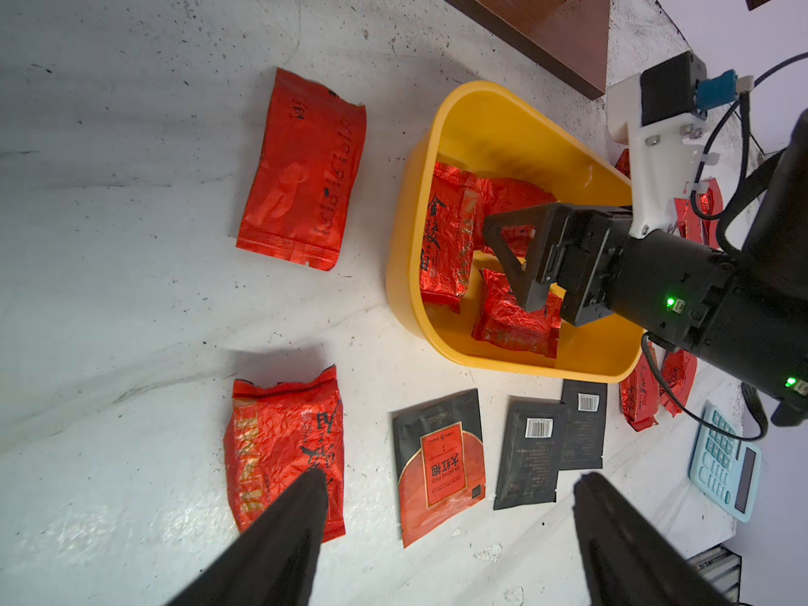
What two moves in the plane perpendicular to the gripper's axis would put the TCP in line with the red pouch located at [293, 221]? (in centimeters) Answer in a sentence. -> It's 9.4cm to the left and 3.6cm up in the gripper's frame.
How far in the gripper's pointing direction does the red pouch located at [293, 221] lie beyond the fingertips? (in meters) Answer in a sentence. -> The fingertips would draw level with the red pouch located at [293, 221] after a forward move of 0.133m.
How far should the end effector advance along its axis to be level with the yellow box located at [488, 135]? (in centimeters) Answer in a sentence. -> The yellow box located at [488, 135] lies ahead of the gripper tips, along the gripper axis, by 21.1cm.
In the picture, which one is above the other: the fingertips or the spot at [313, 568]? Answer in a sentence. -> The fingertips appear above the spot at [313, 568] in the picture.
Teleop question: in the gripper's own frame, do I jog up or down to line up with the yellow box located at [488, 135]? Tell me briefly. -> Shift up.
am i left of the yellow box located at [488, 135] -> Yes
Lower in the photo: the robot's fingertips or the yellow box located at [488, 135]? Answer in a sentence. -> In the photo, the robot's fingertips appear lower than the yellow box located at [488, 135].
